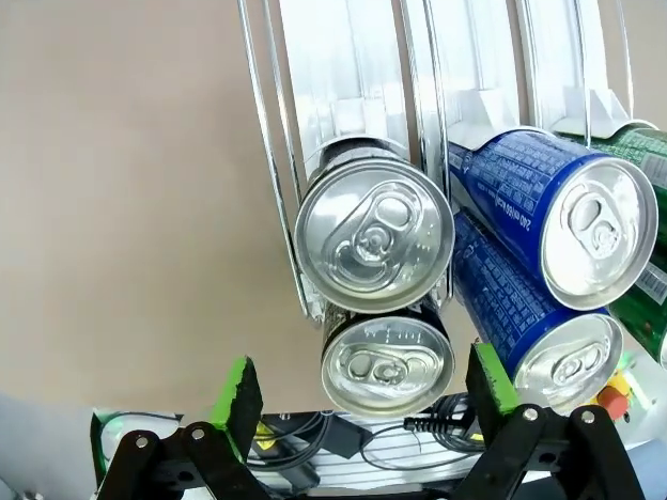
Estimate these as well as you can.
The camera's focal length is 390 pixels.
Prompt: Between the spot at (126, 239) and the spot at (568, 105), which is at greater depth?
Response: the spot at (126, 239)

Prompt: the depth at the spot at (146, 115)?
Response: ~22.4 cm

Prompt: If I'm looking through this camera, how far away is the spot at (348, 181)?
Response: ~11.6 cm

